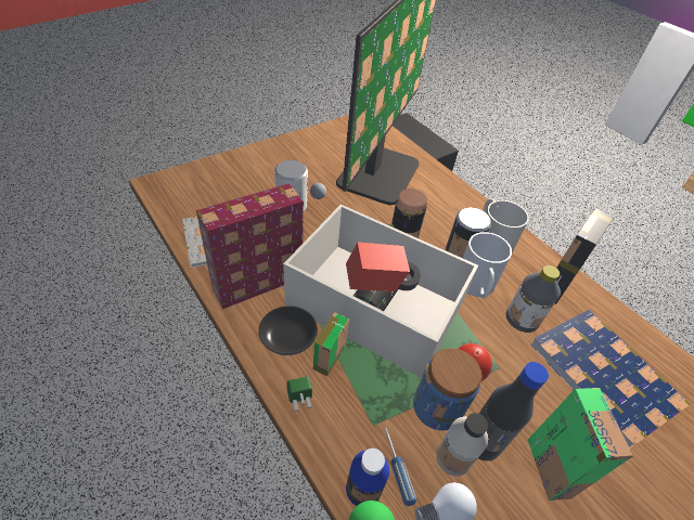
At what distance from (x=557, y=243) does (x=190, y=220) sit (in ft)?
5.245

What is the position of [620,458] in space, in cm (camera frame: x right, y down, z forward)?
(34.4, 25.0, 58.3)

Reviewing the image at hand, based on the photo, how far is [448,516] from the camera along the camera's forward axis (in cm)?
64.1

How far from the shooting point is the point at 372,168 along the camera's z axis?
119.6 cm

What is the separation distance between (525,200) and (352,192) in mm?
1329

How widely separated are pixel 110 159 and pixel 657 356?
2.218 m

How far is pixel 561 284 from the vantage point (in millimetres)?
938

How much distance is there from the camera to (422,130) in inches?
81.17

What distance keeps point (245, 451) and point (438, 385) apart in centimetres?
83.8

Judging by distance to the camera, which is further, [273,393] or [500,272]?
[500,272]

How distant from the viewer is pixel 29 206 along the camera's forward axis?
1.908 metres

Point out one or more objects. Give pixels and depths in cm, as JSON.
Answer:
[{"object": "box", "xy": [578, 444], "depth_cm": 63.1}, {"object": "block", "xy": [376, 267], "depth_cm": 79.2}, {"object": "mug", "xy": [486, 269], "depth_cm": 90.9}]

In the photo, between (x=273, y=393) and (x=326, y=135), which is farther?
(x=326, y=135)

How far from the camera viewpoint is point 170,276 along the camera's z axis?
67.60 inches

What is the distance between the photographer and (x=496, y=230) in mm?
1009

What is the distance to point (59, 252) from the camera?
175.2cm

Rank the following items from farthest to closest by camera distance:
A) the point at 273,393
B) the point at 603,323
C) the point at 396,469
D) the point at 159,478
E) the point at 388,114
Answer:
1. the point at 159,478
2. the point at 388,114
3. the point at 603,323
4. the point at 273,393
5. the point at 396,469

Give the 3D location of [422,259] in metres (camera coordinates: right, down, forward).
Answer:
(0.150, -0.001, 0.922)
